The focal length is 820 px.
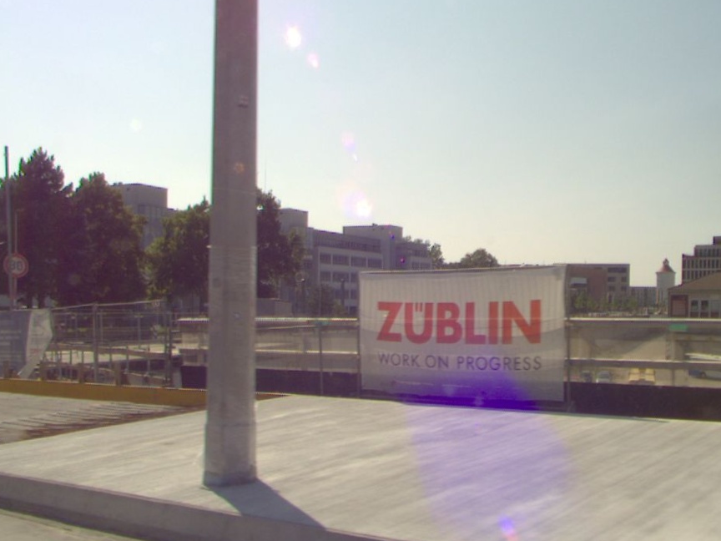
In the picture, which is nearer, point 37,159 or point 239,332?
point 239,332

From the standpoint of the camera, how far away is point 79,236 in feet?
267

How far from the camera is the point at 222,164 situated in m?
6.59

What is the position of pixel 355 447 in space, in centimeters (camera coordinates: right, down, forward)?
(-3, 164, 782)

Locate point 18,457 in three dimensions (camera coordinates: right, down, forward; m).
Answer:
(-3.23, 1.71, 7.98)

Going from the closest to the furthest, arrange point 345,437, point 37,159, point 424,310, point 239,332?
point 239,332 < point 345,437 < point 424,310 < point 37,159

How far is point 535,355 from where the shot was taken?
10.7m

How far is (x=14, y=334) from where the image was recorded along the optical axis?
2048 centimetres

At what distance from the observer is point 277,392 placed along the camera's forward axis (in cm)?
1286

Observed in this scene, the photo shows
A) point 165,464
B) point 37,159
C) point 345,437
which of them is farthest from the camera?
point 37,159

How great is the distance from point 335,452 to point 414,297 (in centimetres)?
457

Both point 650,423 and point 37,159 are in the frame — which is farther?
point 37,159

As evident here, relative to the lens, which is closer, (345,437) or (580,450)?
(580,450)

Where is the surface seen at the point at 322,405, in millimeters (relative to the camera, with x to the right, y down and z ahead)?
(-496, 1752, 11047)

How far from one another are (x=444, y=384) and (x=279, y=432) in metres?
3.30

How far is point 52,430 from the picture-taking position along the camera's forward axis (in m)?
10.0

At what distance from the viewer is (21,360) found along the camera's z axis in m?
20.2

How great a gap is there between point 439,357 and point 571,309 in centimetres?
205

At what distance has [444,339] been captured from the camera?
1153 centimetres

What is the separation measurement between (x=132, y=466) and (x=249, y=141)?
2989 mm

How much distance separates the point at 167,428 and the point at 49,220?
2469 inches

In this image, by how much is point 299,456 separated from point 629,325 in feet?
15.6

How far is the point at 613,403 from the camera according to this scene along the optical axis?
10.0 m
